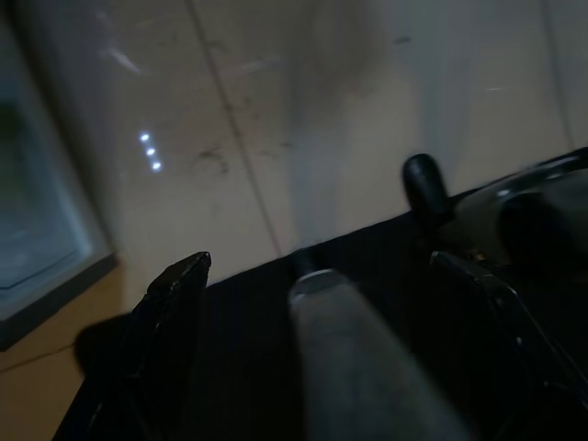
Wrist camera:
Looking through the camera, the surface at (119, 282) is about 24 inches away.
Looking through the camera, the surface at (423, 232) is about 25 inches away.
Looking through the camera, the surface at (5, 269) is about 17 inches away.
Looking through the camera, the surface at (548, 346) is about 3 inches away.
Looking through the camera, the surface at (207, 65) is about 23 inches away.
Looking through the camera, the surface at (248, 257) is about 25 inches away.
